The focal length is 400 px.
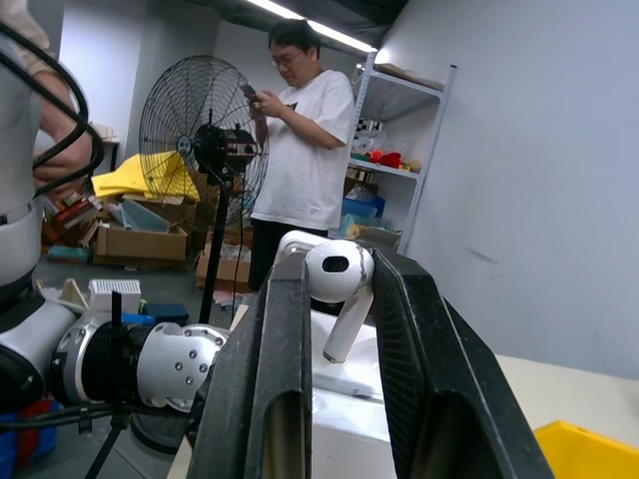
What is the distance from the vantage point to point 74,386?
0.27m

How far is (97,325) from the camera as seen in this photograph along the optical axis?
288 mm

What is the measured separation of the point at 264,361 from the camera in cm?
5.9

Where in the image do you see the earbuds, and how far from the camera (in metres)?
[340, 278], 0.096 metres

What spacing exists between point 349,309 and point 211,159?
111.0 centimetres

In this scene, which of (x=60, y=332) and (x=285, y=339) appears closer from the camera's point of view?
(x=285, y=339)

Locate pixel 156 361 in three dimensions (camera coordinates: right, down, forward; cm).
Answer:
(-10.6, 8.4, 26.4)

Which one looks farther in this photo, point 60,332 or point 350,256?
point 60,332

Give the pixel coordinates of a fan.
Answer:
(206, 125)

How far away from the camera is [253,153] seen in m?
1.18

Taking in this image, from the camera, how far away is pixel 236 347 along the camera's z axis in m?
0.07

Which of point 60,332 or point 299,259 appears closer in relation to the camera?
point 299,259

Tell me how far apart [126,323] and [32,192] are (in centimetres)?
11.3

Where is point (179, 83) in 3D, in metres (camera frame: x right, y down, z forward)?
(-0.426, -0.492, 1.237)

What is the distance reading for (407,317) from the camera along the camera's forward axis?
2.67 inches

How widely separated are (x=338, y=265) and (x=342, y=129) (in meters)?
1.29

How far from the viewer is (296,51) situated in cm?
136.8

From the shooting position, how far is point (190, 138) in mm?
1182

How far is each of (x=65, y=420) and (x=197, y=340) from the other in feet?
0.36
